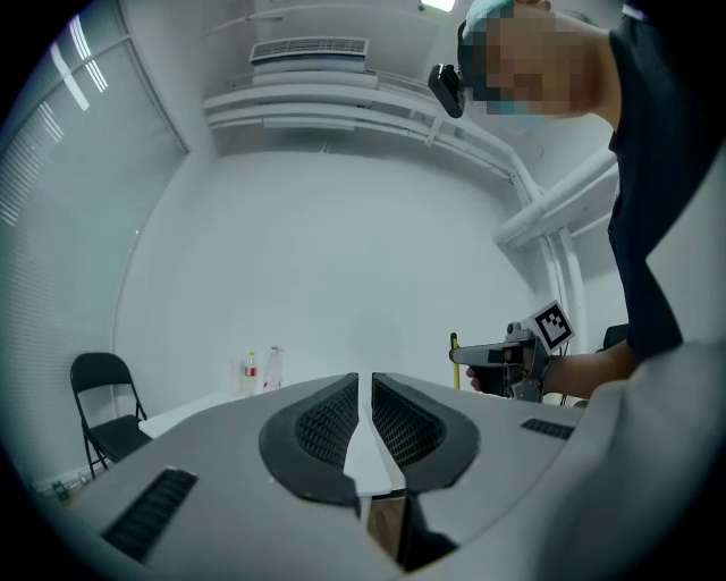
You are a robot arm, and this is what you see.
1. Estimate the distance between the camera and the spot at pixel (301,187).
Roughly 117.7 cm
2. Given the spot at pixel (236,356) and the spot at pixel (469,167), return the one closer to the camera.
The spot at pixel (236,356)
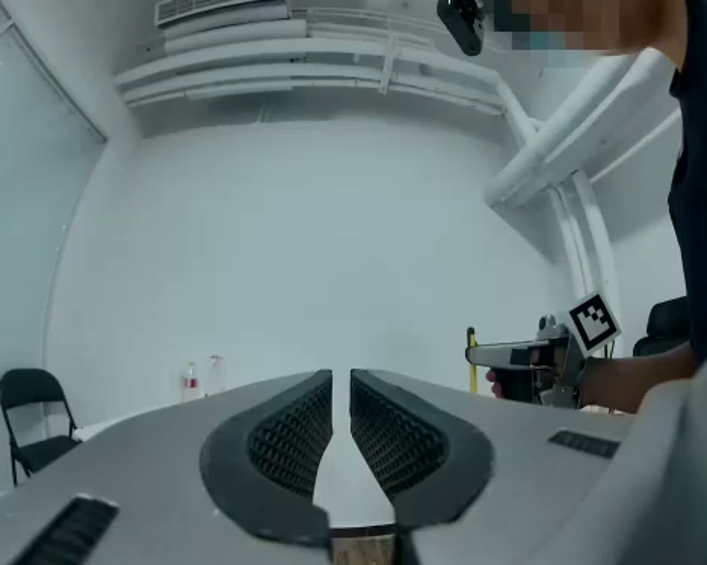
3. Estimate the distance between the camera and the spot at pixel (231,316).
Roughly 111.6 cm
4. Given the spot at pixel (405,104) and the spot at pixel (396,83), return the one closer to the camera.
The spot at pixel (396,83)
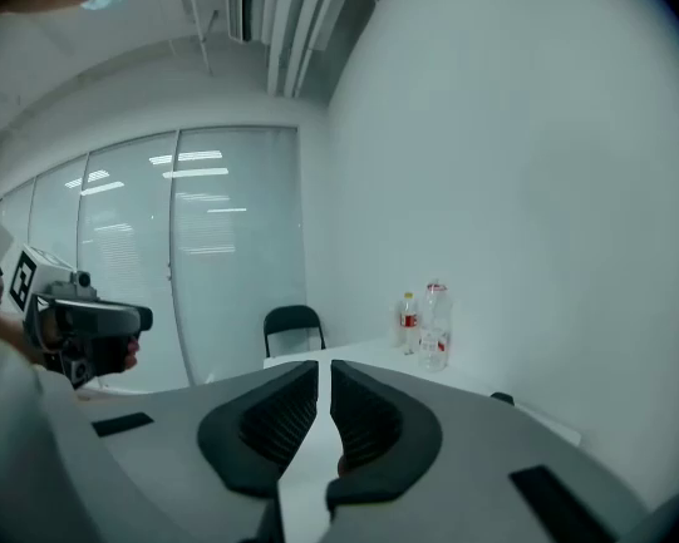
5. Estimate the distance between the camera and the spot at pixel (182,164).
Roughly 119.1 cm
6. Given the spot at pixel (348,247) and the spot at pixel (497,353), return the one closer to the camera.
The spot at pixel (497,353)
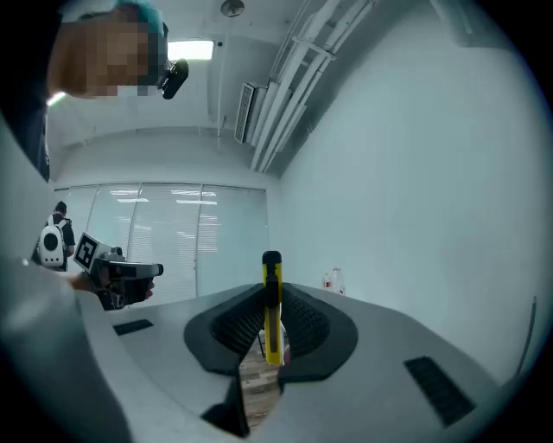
7. Estimate the distance between the camera and the spot at pixel (236,138).
Roughly 182.2 cm
8. Given the spot at pixel (367,272) and the spot at pixel (195,137), return the one closer to the camera.
The spot at pixel (367,272)
